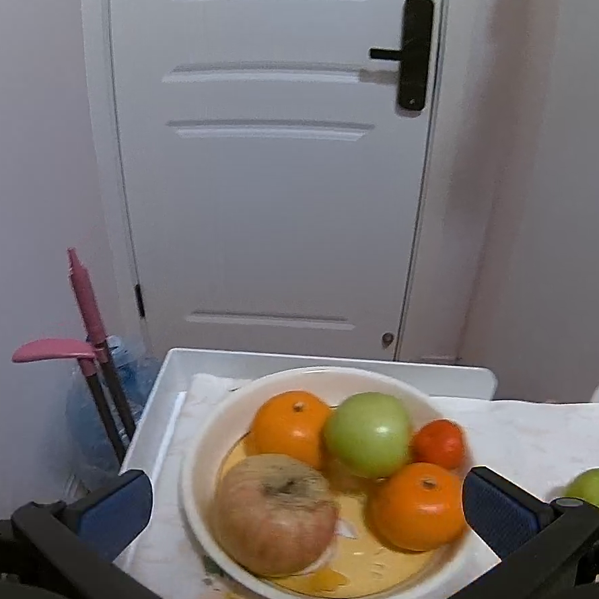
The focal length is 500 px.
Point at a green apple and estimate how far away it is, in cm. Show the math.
Pixel: (367, 433)
Edge pixels: (324, 435), (410, 435)
Size in the image = 410 - 324 = 86 px
Physical size ~ 5.3 cm
Distance from the camera = focal length * physical size / size in the image = 500 * 5.3 / 86 = 30.8 cm
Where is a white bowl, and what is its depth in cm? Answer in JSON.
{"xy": [330, 384], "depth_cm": 39.5}
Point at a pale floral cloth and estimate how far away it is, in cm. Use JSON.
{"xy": [540, 445], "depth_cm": 38.2}
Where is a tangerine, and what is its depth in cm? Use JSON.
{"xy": [416, 509], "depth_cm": 28.5}
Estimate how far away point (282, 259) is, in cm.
132.9
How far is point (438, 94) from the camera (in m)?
1.015
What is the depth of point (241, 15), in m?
0.927
